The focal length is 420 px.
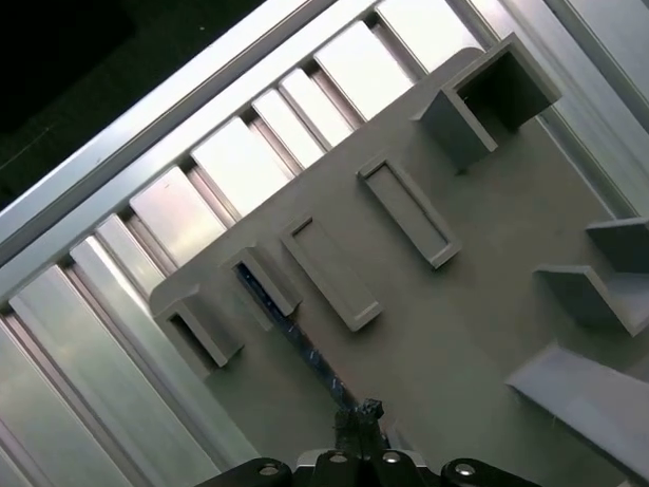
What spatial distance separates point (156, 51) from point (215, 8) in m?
0.177

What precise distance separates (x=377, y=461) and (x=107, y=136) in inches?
7.63

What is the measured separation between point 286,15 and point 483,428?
22.7 cm

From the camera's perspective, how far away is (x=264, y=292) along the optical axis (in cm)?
18.2

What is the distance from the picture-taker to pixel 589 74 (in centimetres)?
21.1

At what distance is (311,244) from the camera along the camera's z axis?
0.194 m

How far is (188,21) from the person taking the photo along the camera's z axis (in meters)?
1.027

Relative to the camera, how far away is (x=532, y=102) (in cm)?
17.8

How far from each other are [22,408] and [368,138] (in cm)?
22.0

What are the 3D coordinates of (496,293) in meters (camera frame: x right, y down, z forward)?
(0.084, 0.024, 0.202)

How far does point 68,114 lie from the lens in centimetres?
102.3

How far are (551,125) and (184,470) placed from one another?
25.4 centimetres

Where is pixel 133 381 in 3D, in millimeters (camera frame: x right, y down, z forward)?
(-96, 70, 208)

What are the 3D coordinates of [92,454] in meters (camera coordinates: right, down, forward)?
(-0.117, 0.107, 0.208)

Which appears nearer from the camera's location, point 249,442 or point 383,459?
point 383,459

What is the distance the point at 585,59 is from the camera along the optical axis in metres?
0.211

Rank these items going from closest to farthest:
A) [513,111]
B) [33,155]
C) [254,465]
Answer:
[254,465] → [513,111] → [33,155]

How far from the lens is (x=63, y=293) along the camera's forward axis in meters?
0.210

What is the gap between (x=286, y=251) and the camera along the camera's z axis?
0.203 metres

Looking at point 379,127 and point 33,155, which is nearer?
point 379,127

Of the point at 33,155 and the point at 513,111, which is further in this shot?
the point at 33,155

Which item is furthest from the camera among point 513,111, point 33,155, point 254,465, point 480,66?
point 33,155

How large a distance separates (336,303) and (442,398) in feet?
0.237
